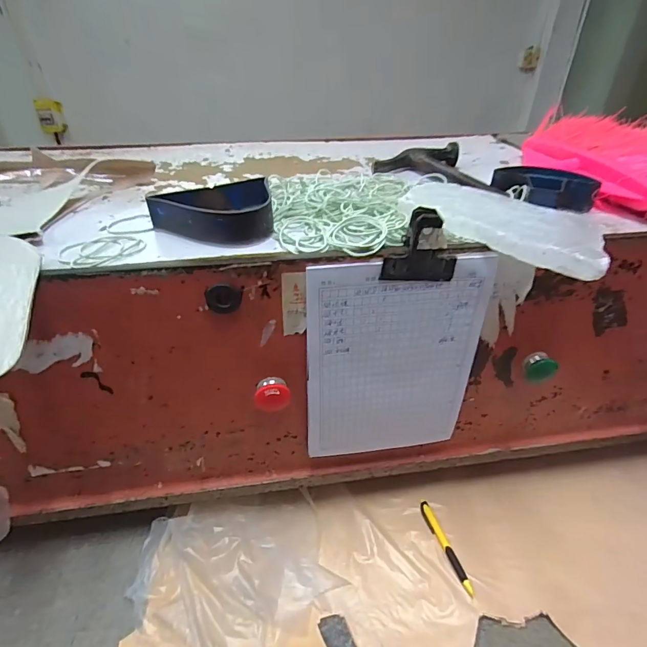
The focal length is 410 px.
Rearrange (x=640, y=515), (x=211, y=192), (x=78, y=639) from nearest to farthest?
(x=211, y=192) → (x=78, y=639) → (x=640, y=515)

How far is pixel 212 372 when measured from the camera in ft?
1.433

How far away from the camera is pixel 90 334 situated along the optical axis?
38.5 centimetres

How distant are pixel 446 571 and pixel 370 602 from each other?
4.26 inches

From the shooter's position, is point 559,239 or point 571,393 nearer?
point 559,239

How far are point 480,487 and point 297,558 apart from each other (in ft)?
0.994

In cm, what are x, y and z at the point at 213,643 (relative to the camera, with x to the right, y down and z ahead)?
(-12.8, 37.1, 47.3)

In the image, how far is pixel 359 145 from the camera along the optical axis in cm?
73.2

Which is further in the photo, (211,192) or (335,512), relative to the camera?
(335,512)

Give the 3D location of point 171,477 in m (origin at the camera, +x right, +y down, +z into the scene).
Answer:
(-0.195, 0.197, 0.521)

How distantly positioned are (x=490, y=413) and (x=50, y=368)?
523mm

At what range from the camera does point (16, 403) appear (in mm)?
422

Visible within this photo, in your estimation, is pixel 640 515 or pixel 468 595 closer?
pixel 468 595

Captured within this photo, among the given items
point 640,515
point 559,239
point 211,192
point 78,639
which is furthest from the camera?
point 640,515

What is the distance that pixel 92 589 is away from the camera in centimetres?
52.6

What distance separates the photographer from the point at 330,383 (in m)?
0.454

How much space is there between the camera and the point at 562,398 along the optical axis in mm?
560

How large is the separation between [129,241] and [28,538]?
0.477 meters

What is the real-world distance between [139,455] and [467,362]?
1.339 feet

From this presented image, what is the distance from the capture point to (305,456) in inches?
21.06

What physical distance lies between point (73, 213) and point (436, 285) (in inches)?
16.79

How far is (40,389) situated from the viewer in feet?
1.377

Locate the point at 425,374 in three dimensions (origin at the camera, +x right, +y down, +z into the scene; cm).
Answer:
(11.9, 5.9, 47.5)
